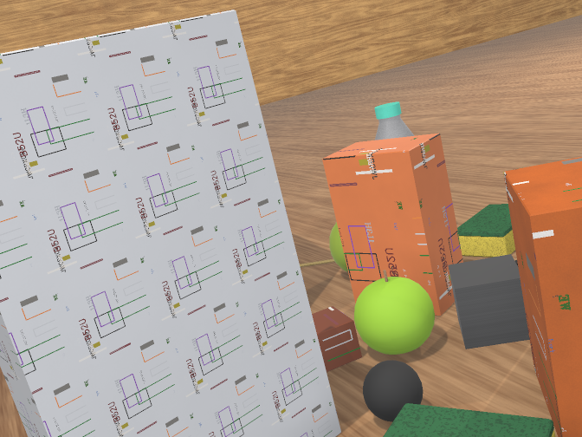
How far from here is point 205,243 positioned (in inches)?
15.30

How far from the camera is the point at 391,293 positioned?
53.5cm

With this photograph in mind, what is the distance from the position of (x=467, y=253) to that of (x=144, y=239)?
463 mm

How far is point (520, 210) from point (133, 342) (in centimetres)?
23.6

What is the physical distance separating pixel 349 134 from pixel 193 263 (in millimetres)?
1462

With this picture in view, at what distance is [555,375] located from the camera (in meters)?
0.37

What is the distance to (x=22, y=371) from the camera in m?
0.33

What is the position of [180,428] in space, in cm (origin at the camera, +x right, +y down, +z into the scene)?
(-6.5, 12.4, 38.5)

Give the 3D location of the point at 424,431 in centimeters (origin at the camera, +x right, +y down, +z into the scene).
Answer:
(8.3, 13.2, 40.0)

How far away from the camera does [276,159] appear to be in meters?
1.70

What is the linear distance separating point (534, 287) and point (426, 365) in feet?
0.56

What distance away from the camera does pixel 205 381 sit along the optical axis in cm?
39.4

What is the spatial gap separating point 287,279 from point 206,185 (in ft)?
0.29

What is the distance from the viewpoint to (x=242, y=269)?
40.6 cm

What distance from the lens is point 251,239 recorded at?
40.9cm

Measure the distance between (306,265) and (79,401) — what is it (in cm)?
50.7

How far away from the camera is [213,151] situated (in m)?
0.39

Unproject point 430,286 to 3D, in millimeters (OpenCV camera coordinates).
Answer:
(130, 63, 602)
